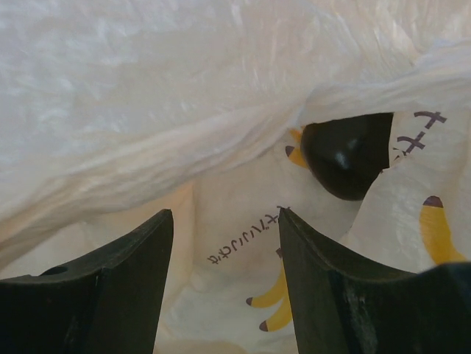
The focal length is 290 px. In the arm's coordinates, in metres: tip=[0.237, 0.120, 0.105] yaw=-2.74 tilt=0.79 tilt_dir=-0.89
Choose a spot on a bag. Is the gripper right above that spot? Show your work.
Bag: pixel (146, 107)
Going straight down, the gripper lands at: (259, 189)
Gap right in the picture ≈ -0.094 m
Gap up in the picture ≈ 0.068 m
Picture right, in the arm's axes = (cos(yaw), sin(yaw)) = (cos(-2.74), sin(-2.74)) = (-0.920, -0.391)
Picture up, in the arm's axes = (-sin(yaw), cos(yaw)) = (0.391, -0.920)
Move = gap right × picture right + gap up × picture up = -0.094 × (-0.920, -0.391) + 0.068 × (0.391, -0.920) = (0.113, -0.026) m
Target = tip + move = (0.237, 0.120) + (0.113, -0.026) = (0.350, 0.094) m
Length of the move = √(0.113² + (-0.026)²) = 0.116 m
Lined up (within 0.02 m)? 0.116 ≥ 0.02, so no
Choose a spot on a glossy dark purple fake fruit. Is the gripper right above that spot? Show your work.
Glossy dark purple fake fruit: pixel (344, 151)
Going straight down, the gripper lands at: (259, 189)
Gap right in the picture ≈ 0.059 m
Gap up in the picture ≈ 0.031 m
Picture right, in the arm's axes = (cos(yaw), sin(yaw)) = (cos(-2.74), sin(-2.74)) = (-0.920, -0.391)
Picture up, in the arm's axes = (-sin(yaw), cos(yaw)) = (0.391, -0.920)
Move = gap right × picture right + gap up × picture up = 0.059 × (-0.920, -0.391) + 0.031 × (0.391, -0.920) = (-0.042, -0.052) m
Target = tip + move = (0.237, 0.120) + (-0.042, -0.052) = (0.195, 0.068) m
Length of the move = √((-0.042)² + (-0.052)²) = 0.067 m
Lined up (within 0.02 m)? 0.067 ≥ 0.02, so no
